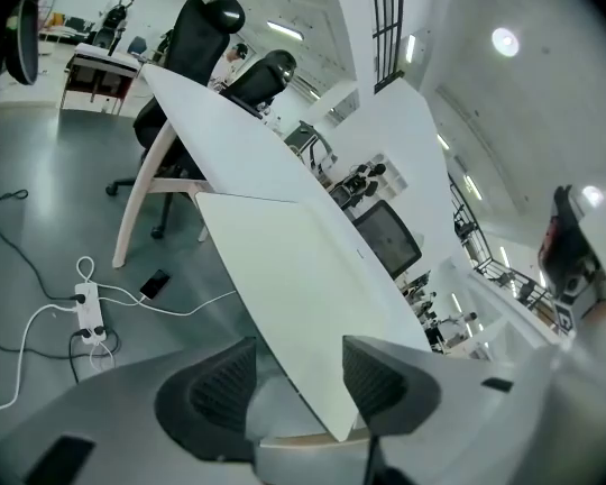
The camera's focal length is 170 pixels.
Say which is more distant from the camera: the point at <175, 237> or the point at <341, 109>.
The point at <341, 109>.
If I drew a straight line from the point at <175, 237> to the point at <199, 235>, how long would it be?
0.18 m.
Looking at this photo, what's the depth of the point at <428, 149>?
2.90 m.
Kindly provide the distance between the point at <341, 109> and the point at <428, 149>.
3.14 m.
Is the point at <199, 235> less than 3 m from the camera? (Y/N)
Y.
Which has the larger depth value, the point at <176, 271> or the point at <415, 285>?
The point at <415, 285>.
